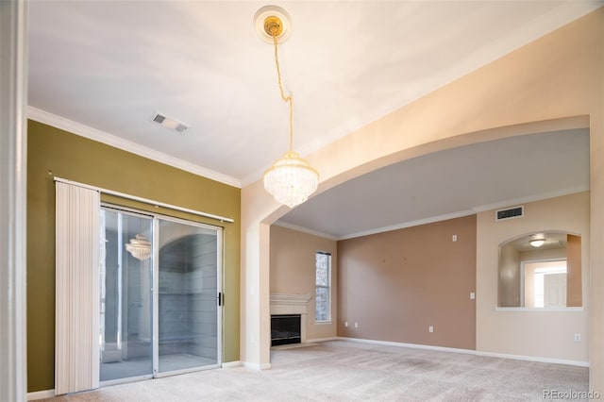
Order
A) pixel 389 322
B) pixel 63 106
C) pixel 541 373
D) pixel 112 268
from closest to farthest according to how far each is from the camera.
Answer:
pixel 63 106 < pixel 112 268 < pixel 541 373 < pixel 389 322

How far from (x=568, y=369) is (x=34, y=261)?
7.47 meters

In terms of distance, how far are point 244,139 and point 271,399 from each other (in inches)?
118

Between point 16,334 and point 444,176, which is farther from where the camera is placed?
point 444,176

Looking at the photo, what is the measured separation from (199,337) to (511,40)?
5.25 m

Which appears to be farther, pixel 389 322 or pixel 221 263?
pixel 389 322

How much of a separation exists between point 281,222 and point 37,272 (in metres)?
5.74

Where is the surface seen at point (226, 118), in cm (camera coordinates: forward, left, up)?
(422, 83, 92)

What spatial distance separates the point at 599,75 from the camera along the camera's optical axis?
260 cm

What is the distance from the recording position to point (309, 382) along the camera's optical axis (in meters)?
4.82

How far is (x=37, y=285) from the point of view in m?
3.87

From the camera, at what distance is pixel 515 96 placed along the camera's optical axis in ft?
10.0

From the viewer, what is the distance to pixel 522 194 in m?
7.00

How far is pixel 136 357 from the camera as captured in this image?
478 centimetres

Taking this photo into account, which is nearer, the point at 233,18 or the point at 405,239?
the point at 233,18

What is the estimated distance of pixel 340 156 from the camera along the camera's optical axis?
4691 mm

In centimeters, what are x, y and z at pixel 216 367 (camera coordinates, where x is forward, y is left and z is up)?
(554, 124, -243)

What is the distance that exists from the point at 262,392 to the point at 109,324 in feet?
6.53

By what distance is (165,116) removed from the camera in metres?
4.15

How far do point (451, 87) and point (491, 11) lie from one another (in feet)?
2.74

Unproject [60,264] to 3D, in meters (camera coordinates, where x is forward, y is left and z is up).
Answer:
(4.02, 2.54, -0.67)

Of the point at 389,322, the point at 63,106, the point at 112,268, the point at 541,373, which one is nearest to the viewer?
the point at 63,106

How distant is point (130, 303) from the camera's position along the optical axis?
189 inches
